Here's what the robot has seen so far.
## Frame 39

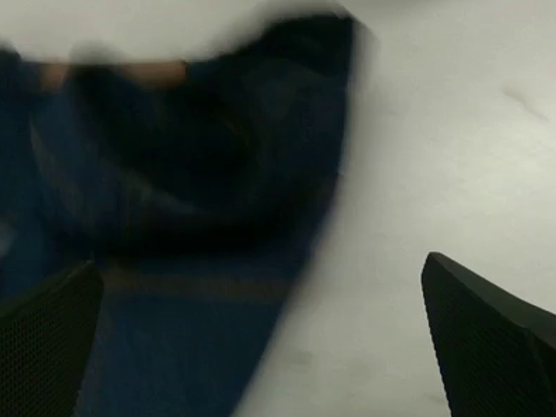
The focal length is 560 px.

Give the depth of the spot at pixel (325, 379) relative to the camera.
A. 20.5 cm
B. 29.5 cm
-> B. 29.5 cm
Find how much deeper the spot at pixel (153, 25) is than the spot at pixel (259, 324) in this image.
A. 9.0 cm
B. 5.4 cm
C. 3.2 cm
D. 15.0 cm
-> A. 9.0 cm
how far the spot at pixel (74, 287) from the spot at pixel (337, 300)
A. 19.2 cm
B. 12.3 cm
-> A. 19.2 cm
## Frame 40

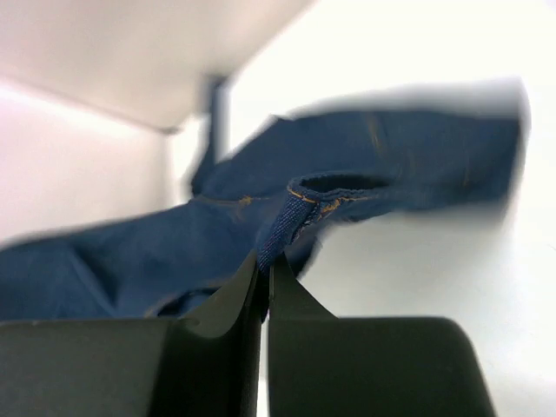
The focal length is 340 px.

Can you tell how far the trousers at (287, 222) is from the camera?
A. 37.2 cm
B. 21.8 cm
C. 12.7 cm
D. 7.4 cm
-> C. 12.7 cm
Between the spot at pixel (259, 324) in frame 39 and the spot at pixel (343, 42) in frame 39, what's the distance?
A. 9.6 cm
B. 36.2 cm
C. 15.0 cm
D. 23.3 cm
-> C. 15.0 cm
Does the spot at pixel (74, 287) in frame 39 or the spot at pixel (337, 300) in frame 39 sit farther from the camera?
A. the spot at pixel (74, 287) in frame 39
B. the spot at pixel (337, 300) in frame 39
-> B. the spot at pixel (337, 300) in frame 39
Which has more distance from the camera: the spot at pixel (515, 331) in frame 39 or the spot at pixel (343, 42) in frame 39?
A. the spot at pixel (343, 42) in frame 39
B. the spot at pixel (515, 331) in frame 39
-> A. the spot at pixel (343, 42) in frame 39
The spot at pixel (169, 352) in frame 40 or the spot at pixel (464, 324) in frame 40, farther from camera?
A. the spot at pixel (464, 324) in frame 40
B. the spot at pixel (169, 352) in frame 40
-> A. the spot at pixel (464, 324) in frame 40
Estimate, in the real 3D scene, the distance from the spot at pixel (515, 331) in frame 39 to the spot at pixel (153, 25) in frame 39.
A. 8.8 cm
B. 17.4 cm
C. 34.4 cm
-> C. 34.4 cm
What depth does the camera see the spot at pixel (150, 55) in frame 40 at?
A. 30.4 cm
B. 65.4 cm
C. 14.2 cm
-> B. 65.4 cm
